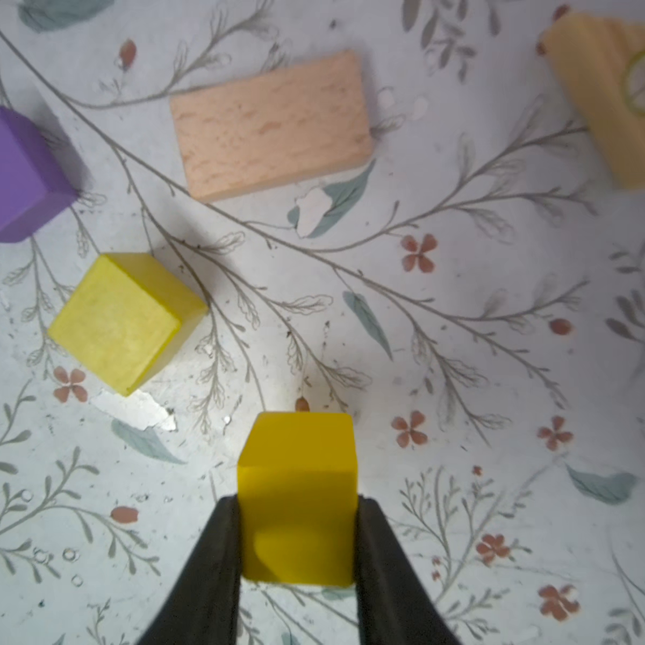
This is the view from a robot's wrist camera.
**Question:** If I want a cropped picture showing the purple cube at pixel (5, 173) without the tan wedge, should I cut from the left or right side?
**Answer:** right

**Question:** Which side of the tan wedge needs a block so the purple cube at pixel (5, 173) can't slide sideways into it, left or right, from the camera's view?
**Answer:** left

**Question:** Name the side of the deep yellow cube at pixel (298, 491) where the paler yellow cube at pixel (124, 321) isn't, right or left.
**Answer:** right

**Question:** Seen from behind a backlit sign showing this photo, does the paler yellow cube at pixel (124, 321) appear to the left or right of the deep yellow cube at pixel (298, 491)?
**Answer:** right

